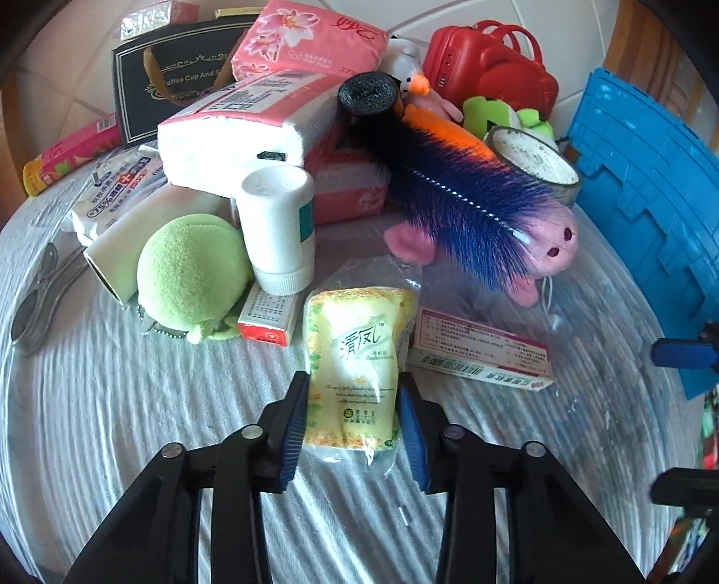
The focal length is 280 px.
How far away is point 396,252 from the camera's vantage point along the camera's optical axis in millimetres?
199

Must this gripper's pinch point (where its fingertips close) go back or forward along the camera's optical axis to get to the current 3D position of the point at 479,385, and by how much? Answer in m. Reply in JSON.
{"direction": "forward", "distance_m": 0.021}

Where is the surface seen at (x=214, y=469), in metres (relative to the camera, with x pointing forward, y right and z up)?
(0.064, -0.042, -0.048)

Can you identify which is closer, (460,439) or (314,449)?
(460,439)

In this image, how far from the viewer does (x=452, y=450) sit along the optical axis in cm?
6.9

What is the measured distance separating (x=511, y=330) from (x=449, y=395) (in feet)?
0.253

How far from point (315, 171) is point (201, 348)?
0.120 metres

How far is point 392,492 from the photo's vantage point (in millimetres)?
111

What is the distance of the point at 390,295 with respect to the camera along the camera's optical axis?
0.381 ft

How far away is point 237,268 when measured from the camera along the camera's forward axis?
5.14 inches

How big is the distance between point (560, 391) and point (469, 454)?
150 millimetres

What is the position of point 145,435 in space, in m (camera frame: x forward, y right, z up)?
(0.101, -0.107, -0.066)

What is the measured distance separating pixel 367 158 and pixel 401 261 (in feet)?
0.264

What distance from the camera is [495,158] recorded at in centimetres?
17.7

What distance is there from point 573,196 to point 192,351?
30.6 centimetres

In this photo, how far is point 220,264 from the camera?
0.400 ft

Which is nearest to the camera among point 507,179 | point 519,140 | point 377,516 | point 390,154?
point 377,516

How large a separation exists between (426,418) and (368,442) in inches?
1.24

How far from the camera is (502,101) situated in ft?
1.063

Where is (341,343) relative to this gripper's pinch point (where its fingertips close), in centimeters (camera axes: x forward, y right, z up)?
(-1.6, -0.5, 2.0)

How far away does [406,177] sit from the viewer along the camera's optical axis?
17.2 centimetres

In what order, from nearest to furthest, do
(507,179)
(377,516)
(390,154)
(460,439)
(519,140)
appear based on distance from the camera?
(460,439)
(377,516)
(507,179)
(390,154)
(519,140)

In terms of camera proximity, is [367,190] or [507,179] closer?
[507,179]

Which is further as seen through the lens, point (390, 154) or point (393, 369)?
point (390, 154)

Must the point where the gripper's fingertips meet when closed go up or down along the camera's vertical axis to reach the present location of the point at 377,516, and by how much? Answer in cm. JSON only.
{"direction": "down", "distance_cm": 6.3}

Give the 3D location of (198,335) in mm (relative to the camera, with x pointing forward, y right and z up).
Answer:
(122, -78, -14)

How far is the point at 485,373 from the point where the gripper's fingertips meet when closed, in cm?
7.7
